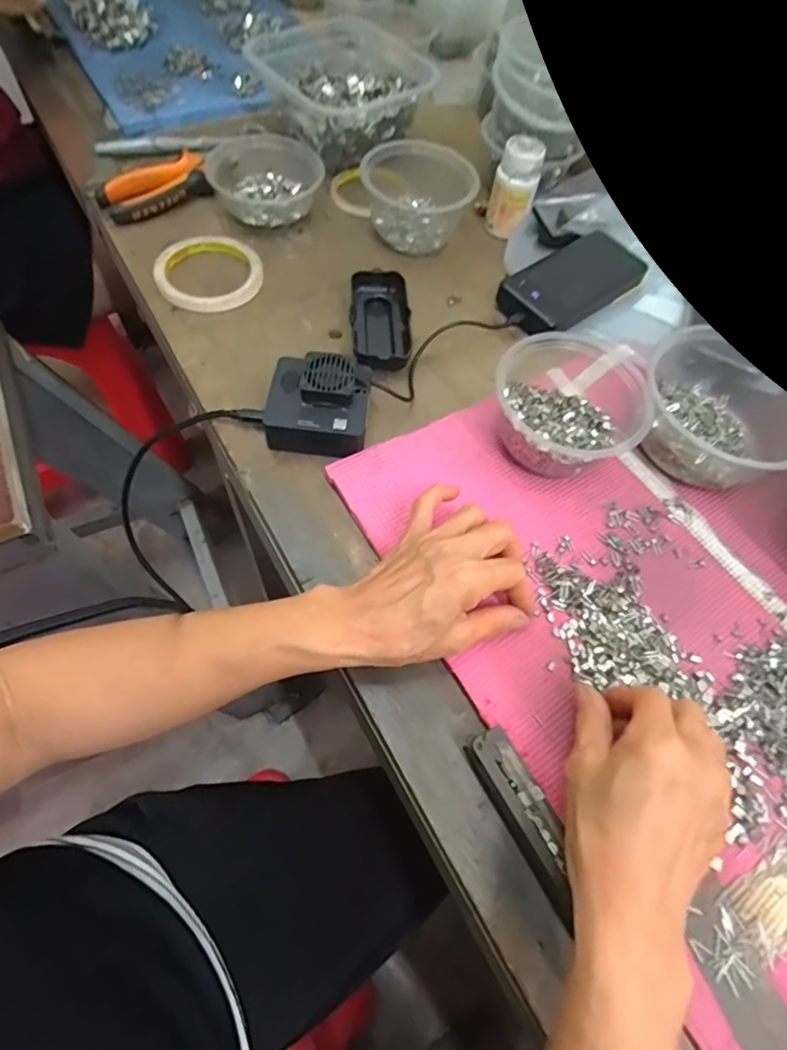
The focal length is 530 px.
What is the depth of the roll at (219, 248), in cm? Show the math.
Edge pixels: (153, 275), (263, 275)
Actual size ≈ 10.6 cm
Apparent size = 263 - 153 = 110 px
Depth = focal length * actual size / apparent size = 530 * 10.6 / 110 = 51.1 cm
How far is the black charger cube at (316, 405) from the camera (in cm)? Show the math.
Edge pixels: (263, 409), (368, 409)
Actual size ≈ 8.4 cm
Apparent size = 368 - 263 = 105 px
Depth = focal length * actual size / apparent size = 530 * 8.4 / 105 = 42.4 cm
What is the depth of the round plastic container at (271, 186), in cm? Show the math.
Edge pixels: (204, 173), (325, 173)
Actual size ≈ 12.7 cm
Apparent size = 325 - 204 = 121 px
Depth = focal length * actual size / apparent size = 530 * 12.7 / 121 = 55.6 cm
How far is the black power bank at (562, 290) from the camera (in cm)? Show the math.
Edge pixels: (507, 319), (631, 252)
Actual size ≈ 13.9 cm
Apparent size = sqrt((631 - 507)^2 + (319 - 252)^2) = 141 px
Depth = focal length * actual size / apparent size = 530 * 13.9 / 141 = 52.2 cm
